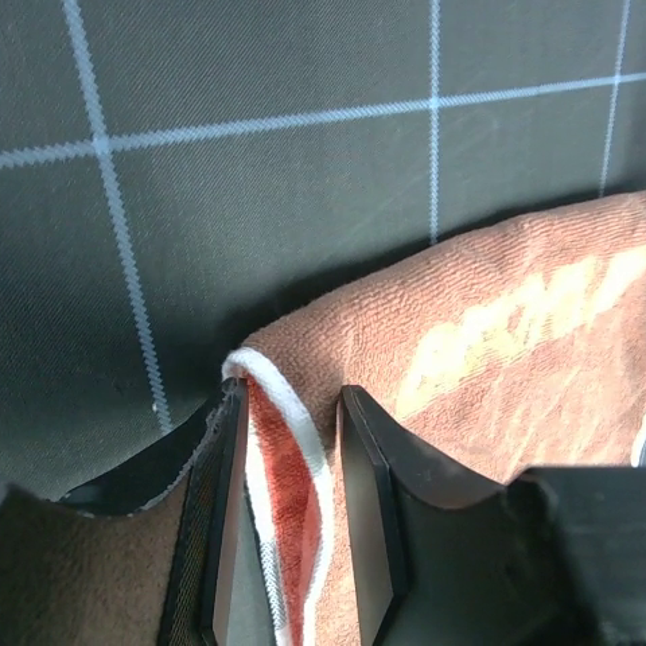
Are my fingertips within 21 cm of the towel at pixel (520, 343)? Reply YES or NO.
YES.

